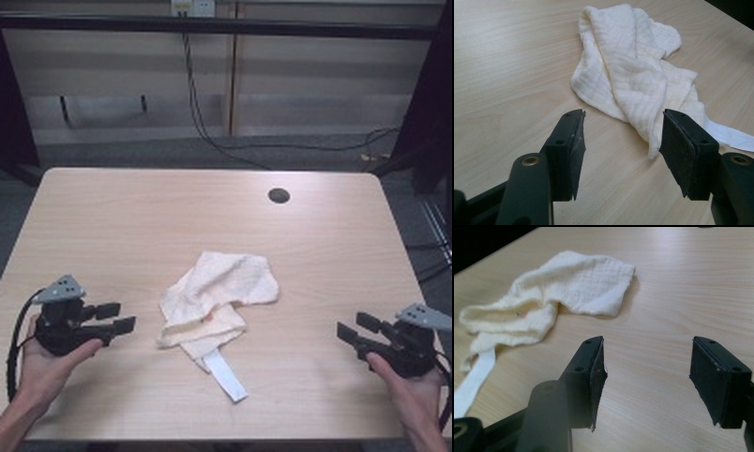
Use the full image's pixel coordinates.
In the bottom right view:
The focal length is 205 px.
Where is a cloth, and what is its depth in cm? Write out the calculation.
Location: (558, 293)
Opposite edges: (467, 329), (634, 267)
Size in the image = sqrt((634 - 467)^2 + (329 - 267)^2) = 178 px
Actual size ≈ 25.6 cm
Depth = focal length * actual size / size in the image = 205 * 25.6 / 178 = 29.5 cm
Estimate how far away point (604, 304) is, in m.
0.256
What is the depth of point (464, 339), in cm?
27.9
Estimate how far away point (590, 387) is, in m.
0.074
